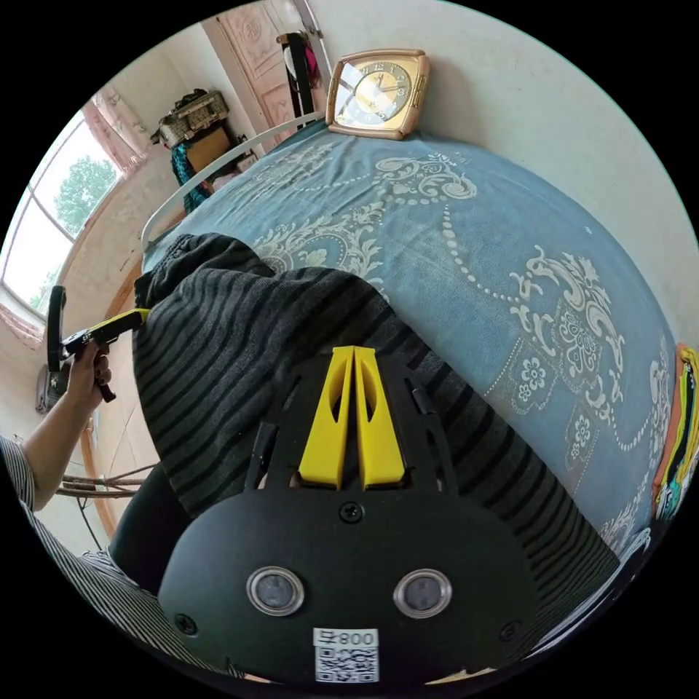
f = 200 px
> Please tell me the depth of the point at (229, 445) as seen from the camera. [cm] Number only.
15.5
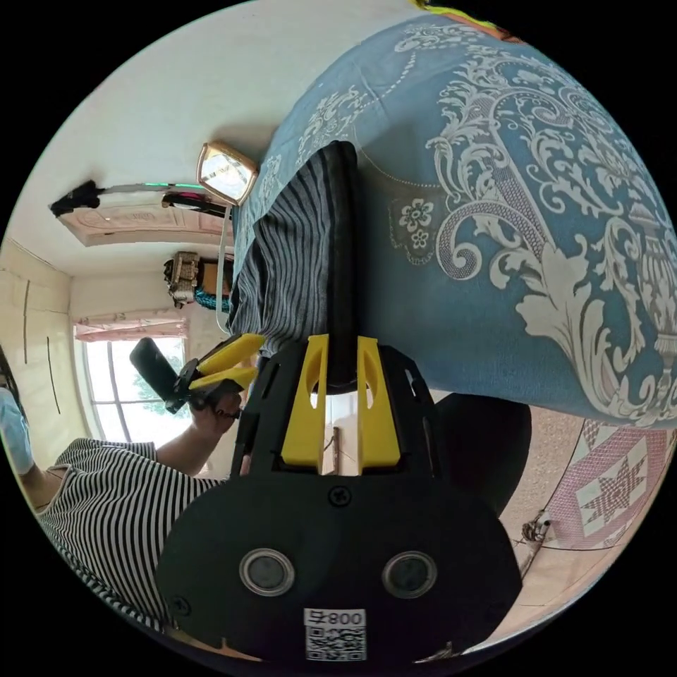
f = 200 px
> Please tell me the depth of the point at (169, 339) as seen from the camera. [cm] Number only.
204.0
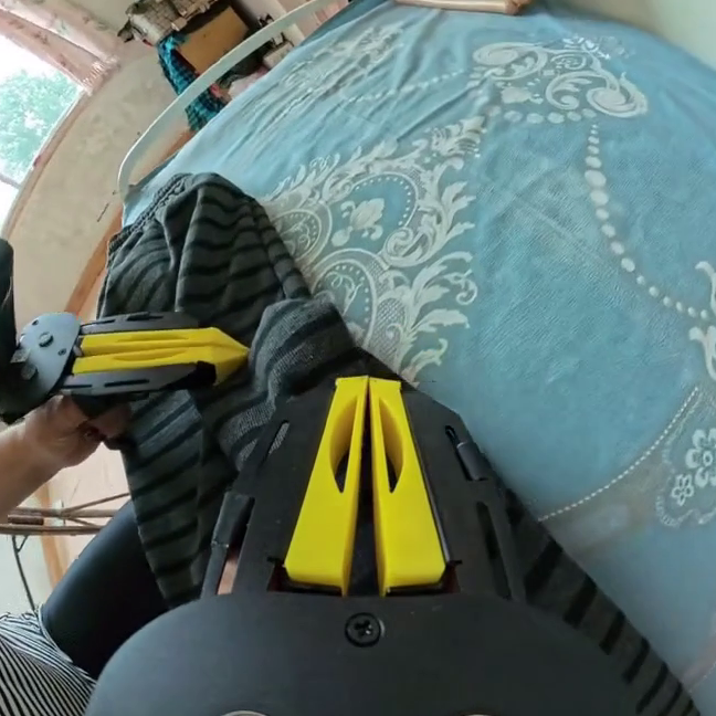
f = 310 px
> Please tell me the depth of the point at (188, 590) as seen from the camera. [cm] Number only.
16.3
